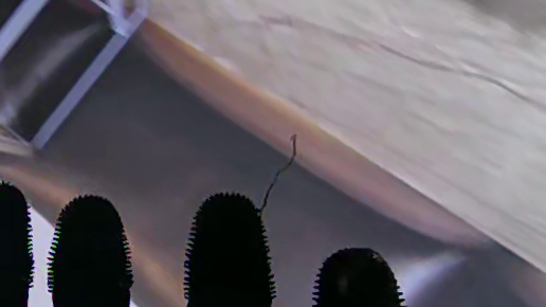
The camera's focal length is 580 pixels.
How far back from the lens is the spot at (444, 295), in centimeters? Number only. 46.9
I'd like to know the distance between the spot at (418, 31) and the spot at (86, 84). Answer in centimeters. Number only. 35.6
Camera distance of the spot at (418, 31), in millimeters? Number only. 289
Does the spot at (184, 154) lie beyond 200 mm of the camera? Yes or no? yes
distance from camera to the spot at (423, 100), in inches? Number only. 13.8
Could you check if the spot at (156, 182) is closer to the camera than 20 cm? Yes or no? no
